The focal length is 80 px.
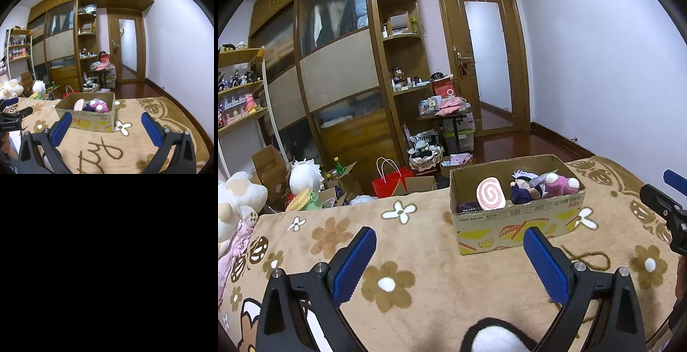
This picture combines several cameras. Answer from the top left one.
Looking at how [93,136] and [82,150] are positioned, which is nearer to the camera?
[82,150]

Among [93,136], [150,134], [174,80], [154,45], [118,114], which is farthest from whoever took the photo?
[154,45]

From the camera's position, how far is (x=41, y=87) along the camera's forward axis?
0.927m

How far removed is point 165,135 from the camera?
2.12 inches

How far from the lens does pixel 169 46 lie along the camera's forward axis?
989mm

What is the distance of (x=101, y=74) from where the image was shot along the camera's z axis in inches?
66.70

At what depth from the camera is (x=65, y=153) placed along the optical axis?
0.194 metres

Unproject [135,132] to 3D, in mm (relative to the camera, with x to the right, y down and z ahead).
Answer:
(112, 176, 274)

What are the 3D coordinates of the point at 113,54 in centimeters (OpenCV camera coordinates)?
(16.0, -77.2, 182.6)

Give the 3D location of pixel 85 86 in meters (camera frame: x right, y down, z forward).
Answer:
(-0.373, -0.013, 1.384)

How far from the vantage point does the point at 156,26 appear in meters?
1.147

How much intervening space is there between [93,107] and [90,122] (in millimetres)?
70

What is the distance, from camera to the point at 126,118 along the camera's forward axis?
36.1 centimetres

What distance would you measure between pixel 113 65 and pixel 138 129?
4.672 ft

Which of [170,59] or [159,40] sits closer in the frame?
[170,59]

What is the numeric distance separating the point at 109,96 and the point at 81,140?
0.765ft

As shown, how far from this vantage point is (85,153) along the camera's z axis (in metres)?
0.208

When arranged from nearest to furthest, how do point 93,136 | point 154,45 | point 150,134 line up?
1. point 150,134
2. point 93,136
3. point 154,45

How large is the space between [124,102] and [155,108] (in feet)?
0.623

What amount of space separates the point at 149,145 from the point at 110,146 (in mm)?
136

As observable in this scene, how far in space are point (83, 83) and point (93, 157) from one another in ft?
4.519

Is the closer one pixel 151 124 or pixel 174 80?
pixel 151 124

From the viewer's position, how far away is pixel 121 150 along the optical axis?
21.2 centimetres
